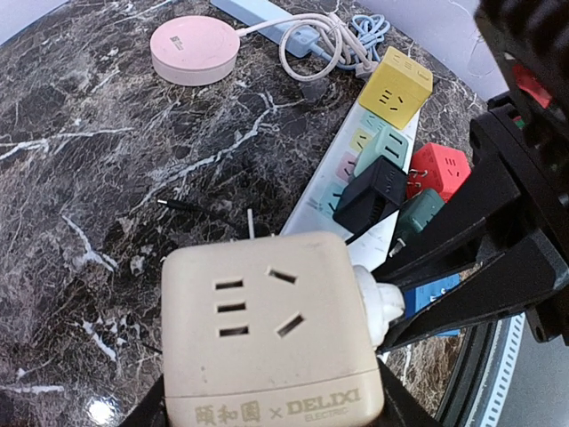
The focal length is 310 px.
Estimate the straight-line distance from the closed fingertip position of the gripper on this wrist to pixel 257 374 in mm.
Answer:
33

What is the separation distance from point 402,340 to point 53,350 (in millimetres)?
244

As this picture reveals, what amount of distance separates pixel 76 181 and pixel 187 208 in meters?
0.11

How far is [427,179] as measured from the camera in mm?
293

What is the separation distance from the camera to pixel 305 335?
0.231 ft

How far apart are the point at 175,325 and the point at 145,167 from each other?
0.22 m

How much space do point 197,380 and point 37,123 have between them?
315 mm

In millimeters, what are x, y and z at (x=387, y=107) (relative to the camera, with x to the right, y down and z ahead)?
(114, -111, 290)

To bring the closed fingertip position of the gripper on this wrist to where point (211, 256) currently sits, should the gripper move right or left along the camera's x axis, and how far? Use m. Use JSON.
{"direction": "left", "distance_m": 0.021}

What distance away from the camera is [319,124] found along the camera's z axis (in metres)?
0.33

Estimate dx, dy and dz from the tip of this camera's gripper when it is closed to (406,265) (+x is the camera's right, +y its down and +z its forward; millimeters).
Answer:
(47, -35, 15)

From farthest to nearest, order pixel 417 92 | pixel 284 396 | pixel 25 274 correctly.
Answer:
1. pixel 417 92
2. pixel 25 274
3. pixel 284 396

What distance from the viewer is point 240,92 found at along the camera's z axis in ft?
1.05

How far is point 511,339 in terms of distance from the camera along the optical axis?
30.6cm

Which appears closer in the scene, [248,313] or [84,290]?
[248,313]

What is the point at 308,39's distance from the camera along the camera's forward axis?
0.35 m

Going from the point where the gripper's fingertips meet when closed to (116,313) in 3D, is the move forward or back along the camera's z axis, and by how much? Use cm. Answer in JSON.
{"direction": "forward", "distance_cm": 11.5}

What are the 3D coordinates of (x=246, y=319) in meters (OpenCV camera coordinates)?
(-0.007, 0.026, 0.073)

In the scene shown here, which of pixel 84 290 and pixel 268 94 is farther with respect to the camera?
pixel 268 94

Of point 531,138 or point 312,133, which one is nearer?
point 531,138

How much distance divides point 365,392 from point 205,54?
324 millimetres

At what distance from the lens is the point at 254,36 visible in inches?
14.32

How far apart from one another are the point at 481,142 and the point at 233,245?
100 millimetres

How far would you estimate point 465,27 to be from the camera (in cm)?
47.2

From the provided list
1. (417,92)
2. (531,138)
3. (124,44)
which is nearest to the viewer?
(531,138)

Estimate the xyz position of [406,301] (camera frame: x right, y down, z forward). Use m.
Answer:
(0.106, 0.071, 0.228)

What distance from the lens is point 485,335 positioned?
0.30 meters
